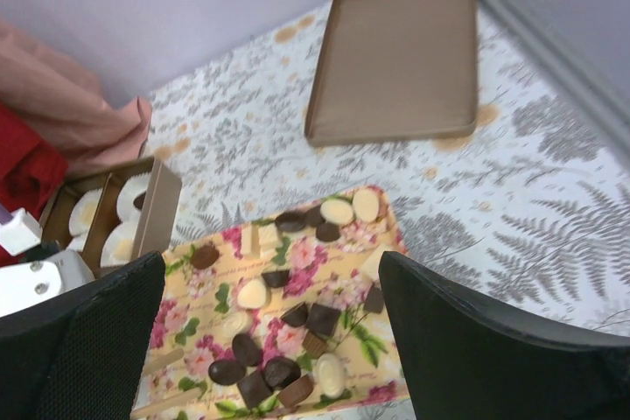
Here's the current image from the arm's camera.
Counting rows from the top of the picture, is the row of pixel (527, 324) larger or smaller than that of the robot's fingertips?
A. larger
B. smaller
A. larger
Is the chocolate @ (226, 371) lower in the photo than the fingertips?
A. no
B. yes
B. yes
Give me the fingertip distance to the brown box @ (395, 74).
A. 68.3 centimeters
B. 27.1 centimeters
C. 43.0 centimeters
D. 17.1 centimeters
C. 43.0 centimeters
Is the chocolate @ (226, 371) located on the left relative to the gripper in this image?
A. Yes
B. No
A. Yes
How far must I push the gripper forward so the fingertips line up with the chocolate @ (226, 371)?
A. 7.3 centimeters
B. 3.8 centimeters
B. 3.8 centimeters
